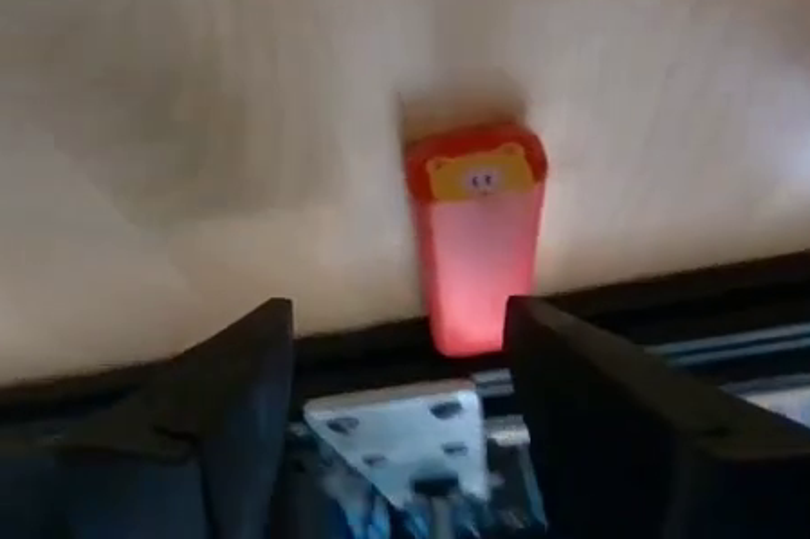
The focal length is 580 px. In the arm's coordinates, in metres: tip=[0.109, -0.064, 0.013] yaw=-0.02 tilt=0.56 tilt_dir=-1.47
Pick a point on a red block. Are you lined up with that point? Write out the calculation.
Red block: pixel (473, 242)
Where the gripper would land: (389, 219)
Offset right in the picture ≈ 0.014 m
Offset up in the picture ≈ 0.008 m, ignoring height (the point only appears below the landing spot because of the viewpoint)
Picture right, in the arm's axes = (cos(yaw), sin(yaw)) = (cos(-0.02), sin(-0.02)) = (1.000, -0.020)
Picture up, in the arm's axes = (-sin(yaw), cos(yaw)) = (0.020, 1.000)
Move = offset right × picture right + offset up × picture up = 0.014 × (1.000, -0.020) + 0.008 × (0.020, 1.000) = (0.014, 0.008) m
Target = tip + move = (0.109, -0.064) + (0.014, 0.008) = (0.123, -0.056) m
Length of the move = √(0.014² + 0.008²) = 0.016 m
Lined up (within 0.02 m)? 0.016 < 0.02, so yes
